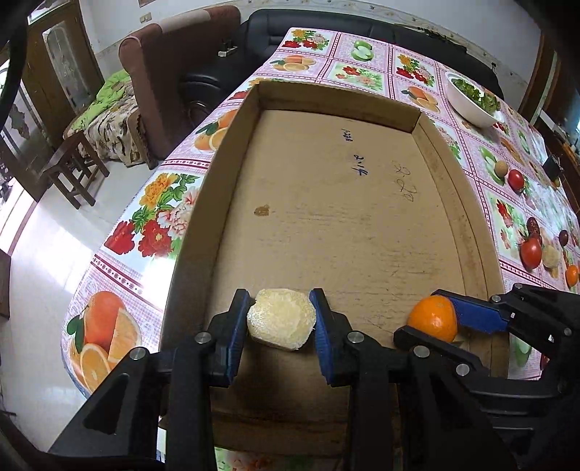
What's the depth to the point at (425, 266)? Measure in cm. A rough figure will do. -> 14
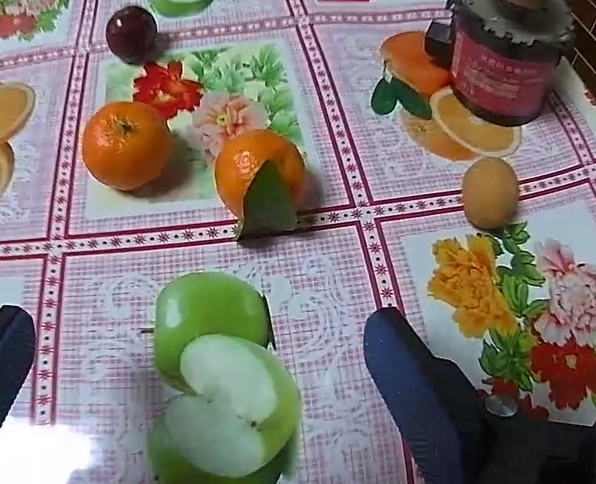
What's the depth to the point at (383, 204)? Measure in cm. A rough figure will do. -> 19
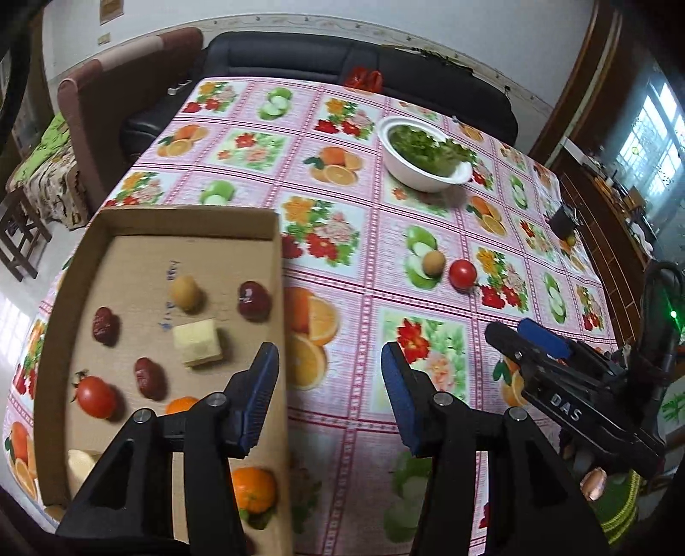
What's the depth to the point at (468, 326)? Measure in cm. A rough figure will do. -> 24
